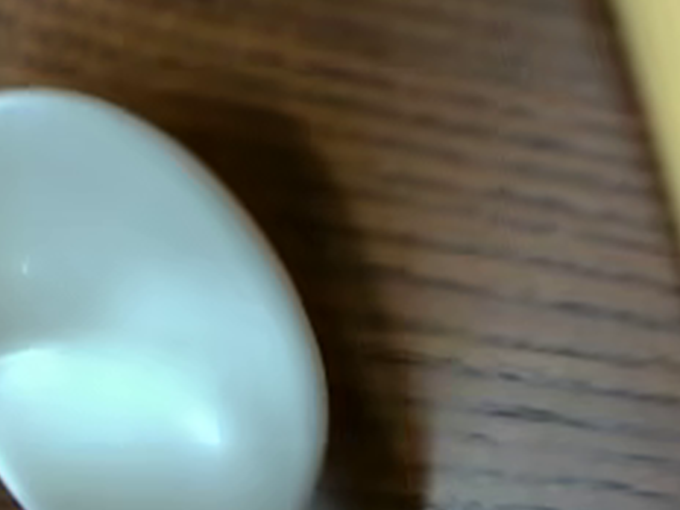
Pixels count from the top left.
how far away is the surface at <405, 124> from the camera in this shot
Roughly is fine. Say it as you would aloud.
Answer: Eight centimetres
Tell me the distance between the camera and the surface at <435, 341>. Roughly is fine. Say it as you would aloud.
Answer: Nine centimetres
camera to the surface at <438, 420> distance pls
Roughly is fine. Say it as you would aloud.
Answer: Ten centimetres
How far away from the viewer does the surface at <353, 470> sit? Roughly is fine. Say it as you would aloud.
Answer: Ten centimetres
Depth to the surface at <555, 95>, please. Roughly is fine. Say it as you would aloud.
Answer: Eight centimetres
